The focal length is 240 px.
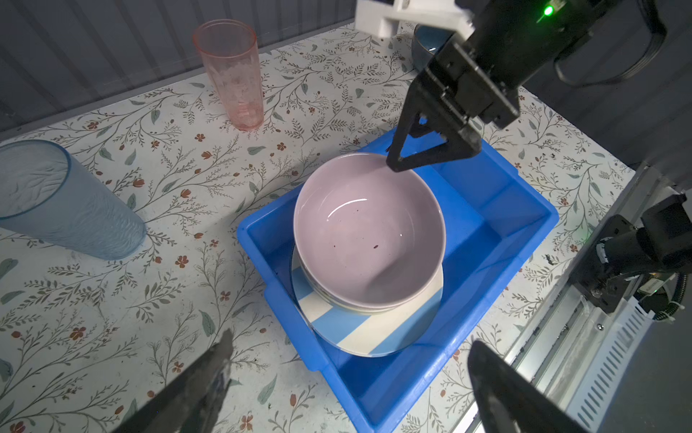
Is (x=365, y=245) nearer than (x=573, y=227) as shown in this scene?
Yes

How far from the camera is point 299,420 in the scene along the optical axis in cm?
28.5

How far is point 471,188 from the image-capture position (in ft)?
1.367

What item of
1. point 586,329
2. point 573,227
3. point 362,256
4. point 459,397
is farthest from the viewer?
point 573,227

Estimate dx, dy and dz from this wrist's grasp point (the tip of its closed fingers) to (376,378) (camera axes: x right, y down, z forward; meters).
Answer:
(0.038, 0.137, 0.208)

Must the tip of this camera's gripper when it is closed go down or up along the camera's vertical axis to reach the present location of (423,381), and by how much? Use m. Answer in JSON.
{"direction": "down", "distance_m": 0.095}

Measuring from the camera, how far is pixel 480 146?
179 mm

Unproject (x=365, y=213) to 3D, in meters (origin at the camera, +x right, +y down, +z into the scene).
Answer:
(0.024, -0.003, 0.301)

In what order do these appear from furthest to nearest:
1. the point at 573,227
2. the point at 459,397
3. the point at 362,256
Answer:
the point at 573,227 > the point at 459,397 > the point at 362,256

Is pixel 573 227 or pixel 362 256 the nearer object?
pixel 362 256

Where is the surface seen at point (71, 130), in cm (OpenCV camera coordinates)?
(-45.9, -13.4, 40.5)

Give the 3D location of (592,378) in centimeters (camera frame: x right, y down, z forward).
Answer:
(34.9, 21.5, 34.4)

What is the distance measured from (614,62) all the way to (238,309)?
858 millimetres

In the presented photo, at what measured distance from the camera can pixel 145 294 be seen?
32.0 centimetres

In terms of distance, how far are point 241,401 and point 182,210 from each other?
0.263 m

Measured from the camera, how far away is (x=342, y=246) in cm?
28.6

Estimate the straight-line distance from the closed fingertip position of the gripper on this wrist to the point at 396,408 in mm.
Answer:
174

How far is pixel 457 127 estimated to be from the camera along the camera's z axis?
0.173 m

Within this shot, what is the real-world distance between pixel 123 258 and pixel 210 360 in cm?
36.3

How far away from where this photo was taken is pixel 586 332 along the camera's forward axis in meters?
0.371

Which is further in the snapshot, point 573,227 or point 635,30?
point 635,30

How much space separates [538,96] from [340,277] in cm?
74.5

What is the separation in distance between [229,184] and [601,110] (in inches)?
32.83

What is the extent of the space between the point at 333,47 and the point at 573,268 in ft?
2.132

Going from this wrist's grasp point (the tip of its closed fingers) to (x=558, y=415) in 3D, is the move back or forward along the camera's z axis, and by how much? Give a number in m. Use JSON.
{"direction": "back", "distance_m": 0.033}

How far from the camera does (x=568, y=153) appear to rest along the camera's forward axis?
0.531m

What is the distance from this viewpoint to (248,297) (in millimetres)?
334
